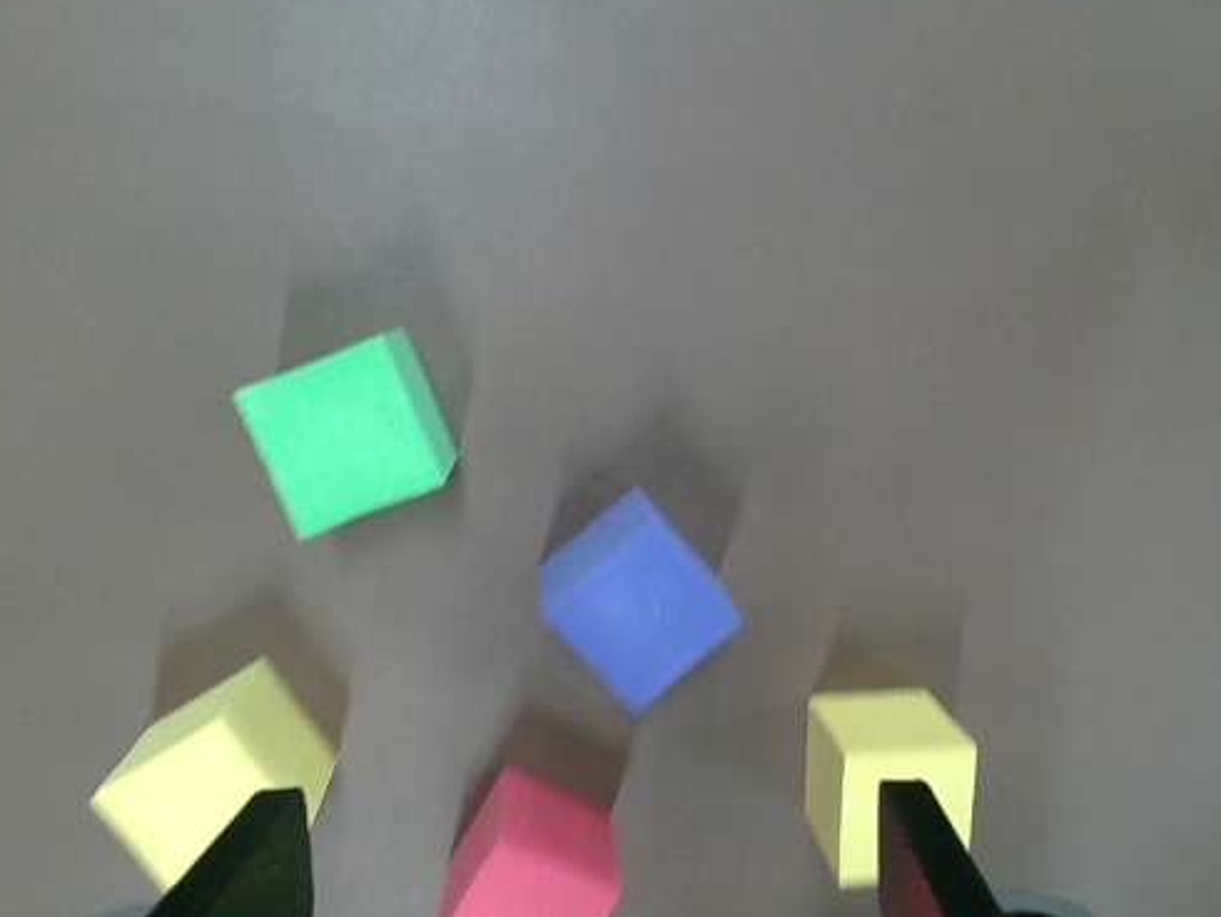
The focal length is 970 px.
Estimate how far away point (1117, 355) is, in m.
0.459
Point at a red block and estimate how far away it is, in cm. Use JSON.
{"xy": [534, 870], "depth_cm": 40.5}
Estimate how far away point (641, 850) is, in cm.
47.8
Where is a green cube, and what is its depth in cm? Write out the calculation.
Position in the image: (350, 434)
Edge pixels: (320, 360), (378, 508)
Size in the image = √((378 − 320)² + (508 − 360)²) = 159 px
Physical size ≈ 6.0 cm
Depth = focal length × physical size ÷ size in the image = 970 × 6.0 ÷ 159 = 36.6 cm
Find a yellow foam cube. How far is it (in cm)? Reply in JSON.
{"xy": [870, 738], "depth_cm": 43.0}
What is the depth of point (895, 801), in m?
0.141
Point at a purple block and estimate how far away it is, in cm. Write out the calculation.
Position in the image: (634, 601)
Edge pixels: (576, 537), (692, 667)
Size in the image = √((692 − 576)² + (667 − 537)²) = 174 px
Physical size ≈ 7.6 cm
Depth = focal length × physical size ÷ size in the image = 970 × 7.6 ÷ 174 = 42.4 cm
